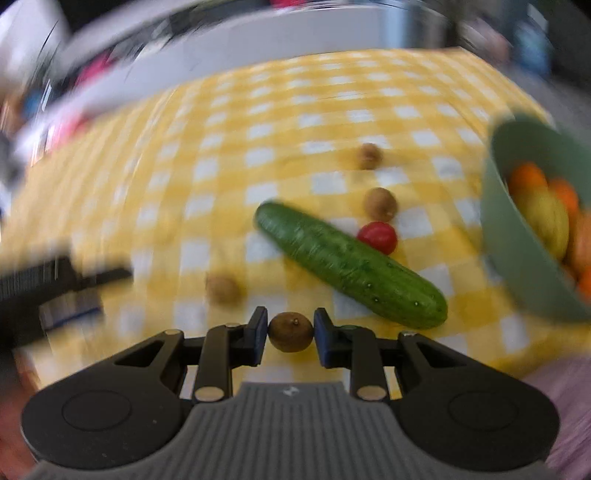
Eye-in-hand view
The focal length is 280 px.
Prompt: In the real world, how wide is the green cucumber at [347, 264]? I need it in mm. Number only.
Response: 35

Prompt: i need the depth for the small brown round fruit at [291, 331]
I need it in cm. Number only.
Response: 13

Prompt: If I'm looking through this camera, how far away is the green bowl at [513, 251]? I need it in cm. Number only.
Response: 14

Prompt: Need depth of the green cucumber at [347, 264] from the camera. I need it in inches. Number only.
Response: 7

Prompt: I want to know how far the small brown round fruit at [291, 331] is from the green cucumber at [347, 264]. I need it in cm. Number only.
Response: 6

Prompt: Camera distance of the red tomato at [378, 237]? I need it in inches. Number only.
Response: 7

